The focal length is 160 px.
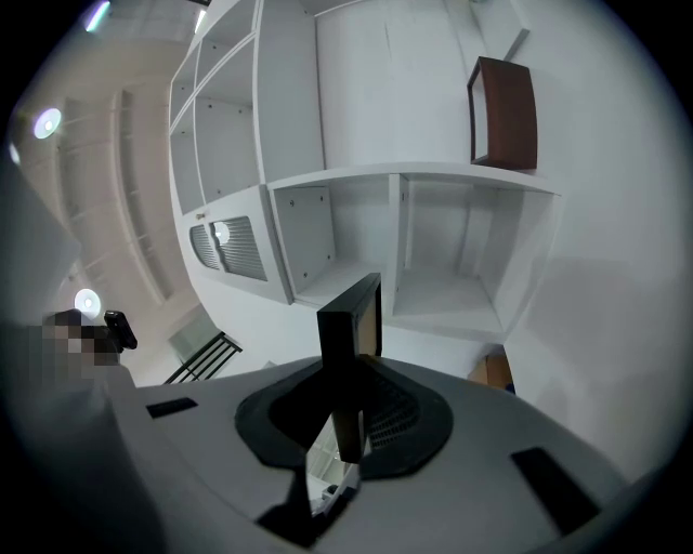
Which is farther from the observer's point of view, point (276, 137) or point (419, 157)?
point (419, 157)

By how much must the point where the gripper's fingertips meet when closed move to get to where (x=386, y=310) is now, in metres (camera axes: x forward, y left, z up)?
(0.225, -0.084, -0.018)

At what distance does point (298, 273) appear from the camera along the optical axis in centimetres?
42.1

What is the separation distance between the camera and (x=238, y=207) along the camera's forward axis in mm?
340

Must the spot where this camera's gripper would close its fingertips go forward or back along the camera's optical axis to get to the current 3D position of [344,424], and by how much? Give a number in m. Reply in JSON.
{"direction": "back", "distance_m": 0.021}

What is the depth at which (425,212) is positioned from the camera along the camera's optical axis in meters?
0.423

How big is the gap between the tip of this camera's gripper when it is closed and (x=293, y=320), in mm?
934

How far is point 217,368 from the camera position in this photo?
6.069 ft

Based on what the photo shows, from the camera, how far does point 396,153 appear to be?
0.380 meters

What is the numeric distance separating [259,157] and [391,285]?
375mm

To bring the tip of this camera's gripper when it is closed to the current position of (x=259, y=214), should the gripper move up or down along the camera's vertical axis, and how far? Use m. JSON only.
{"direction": "up", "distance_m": 0.188}

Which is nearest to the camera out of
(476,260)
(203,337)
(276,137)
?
(276,137)

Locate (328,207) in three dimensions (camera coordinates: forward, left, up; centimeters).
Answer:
(50.7, 6.6, 22.5)

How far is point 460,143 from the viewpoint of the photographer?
0.300m

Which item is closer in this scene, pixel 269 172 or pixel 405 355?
pixel 269 172

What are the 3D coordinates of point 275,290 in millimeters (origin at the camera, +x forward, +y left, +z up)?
(427, 202, -40)

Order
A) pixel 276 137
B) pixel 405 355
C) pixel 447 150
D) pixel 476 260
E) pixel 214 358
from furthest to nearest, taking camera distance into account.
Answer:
1. pixel 214 358
2. pixel 405 355
3. pixel 476 260
4. pixel 447 150
5. pixel 276 137

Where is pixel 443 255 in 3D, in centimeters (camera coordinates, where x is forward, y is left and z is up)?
(45.4, -28.6, 6.1)

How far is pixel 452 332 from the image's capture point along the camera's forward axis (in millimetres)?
293

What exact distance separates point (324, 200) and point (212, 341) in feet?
10.333

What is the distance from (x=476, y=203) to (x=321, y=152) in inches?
18.90

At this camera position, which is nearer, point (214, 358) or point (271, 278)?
point (271, 278)

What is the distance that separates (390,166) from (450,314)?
31.2 centimetres

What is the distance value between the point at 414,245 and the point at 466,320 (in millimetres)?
268

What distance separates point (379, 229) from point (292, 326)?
32.33 inches

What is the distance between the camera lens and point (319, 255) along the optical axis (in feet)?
1.653

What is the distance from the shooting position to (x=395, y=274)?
28.2 centimetres
